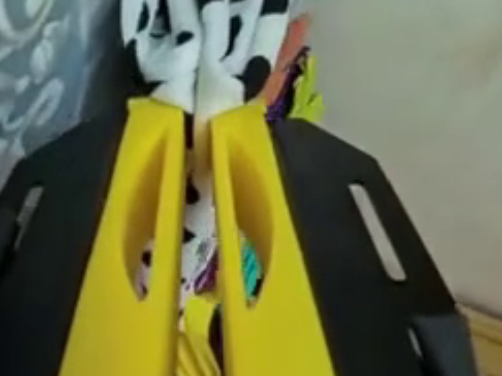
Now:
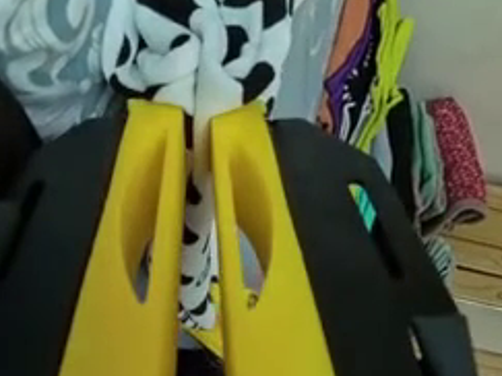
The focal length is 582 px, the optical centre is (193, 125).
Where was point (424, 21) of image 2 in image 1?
[335, 100]
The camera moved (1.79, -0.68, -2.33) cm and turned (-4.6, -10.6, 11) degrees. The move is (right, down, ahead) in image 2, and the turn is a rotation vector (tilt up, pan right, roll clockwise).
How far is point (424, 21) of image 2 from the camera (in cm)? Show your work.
Same point in image 1: (335, 100)
Lens distortion: too large to triangulate
Depth: about 183.4 cm
